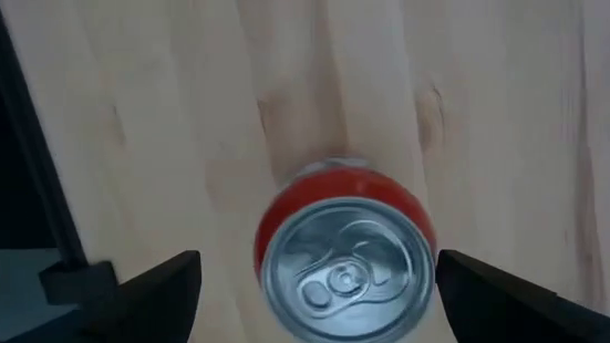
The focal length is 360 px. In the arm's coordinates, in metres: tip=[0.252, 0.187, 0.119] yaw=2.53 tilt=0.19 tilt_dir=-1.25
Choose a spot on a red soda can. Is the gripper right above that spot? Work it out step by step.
Red soda can: pixel (348, 271)
Where the gripper would land: (313, 260)
Offset right in the image ≈ 0.011 m
Offset up in the image ≈ -0.003 m
Image right, in the arm's axes = (cos(yaw), sin(yaw)) = (cos(2.53), sin(2.53)) = (-0.819, 0.574)
Image up, in the arm's axes = (-sin(yaw), cos(yaw)) = (-0.574, -0.819)
Move = offset right × image right + offset up × image up = 0.011 × (-0.819, 0.574) + (-0.003) × (-0.574, -0.819) = (-0.007, 0.009) m
Target = tip + move = (0.252, 0.187) + (-0.007, 0.009) = (0.245, 0.196) m
Length of the move = √((-0.007)² + 0.009²) = 0.011 m
Lined up (within 0.02 m)? 0.011 < 0.02, so yes
